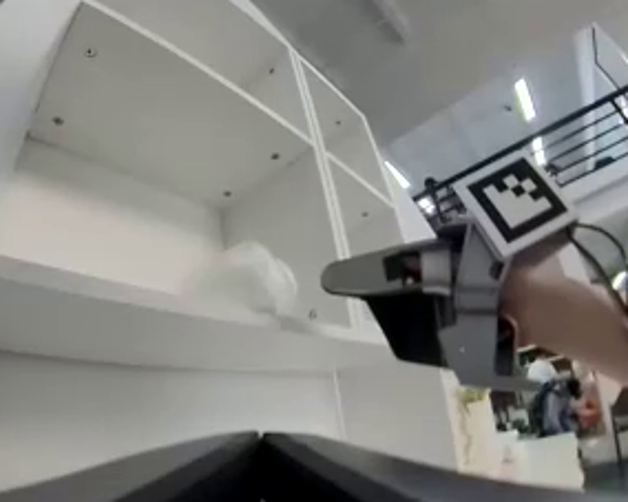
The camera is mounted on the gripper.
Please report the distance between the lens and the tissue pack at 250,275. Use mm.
296 mm

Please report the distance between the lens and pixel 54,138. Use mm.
392 mm

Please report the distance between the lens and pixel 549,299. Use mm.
211 mm

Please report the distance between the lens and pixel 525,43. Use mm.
4484 mm

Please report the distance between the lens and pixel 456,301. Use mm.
216 mm

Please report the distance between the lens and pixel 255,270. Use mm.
298 mm

